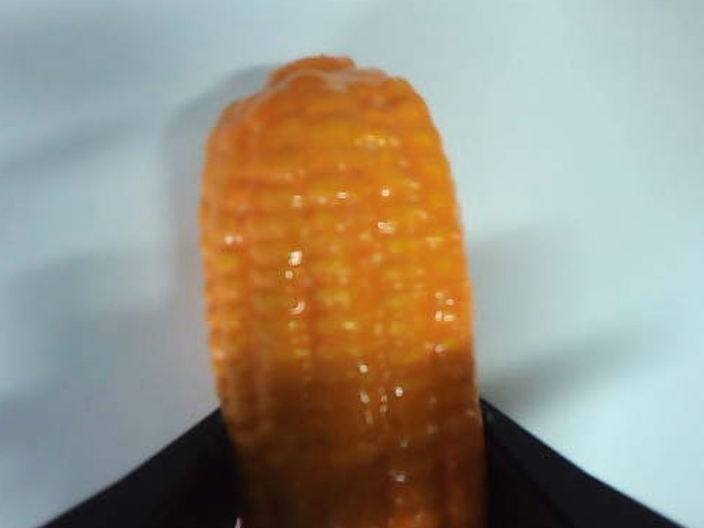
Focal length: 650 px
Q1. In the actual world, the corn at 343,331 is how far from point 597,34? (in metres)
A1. That's roughly 0.119 metres.

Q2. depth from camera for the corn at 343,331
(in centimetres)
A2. 10.0 centimetres from the camera.

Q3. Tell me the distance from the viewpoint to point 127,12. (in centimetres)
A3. Depth: 15.6 centimetres.

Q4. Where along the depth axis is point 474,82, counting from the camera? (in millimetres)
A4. I'd say 166 millimetres.

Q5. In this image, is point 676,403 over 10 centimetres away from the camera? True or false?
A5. true

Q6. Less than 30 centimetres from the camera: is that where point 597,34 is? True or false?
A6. true

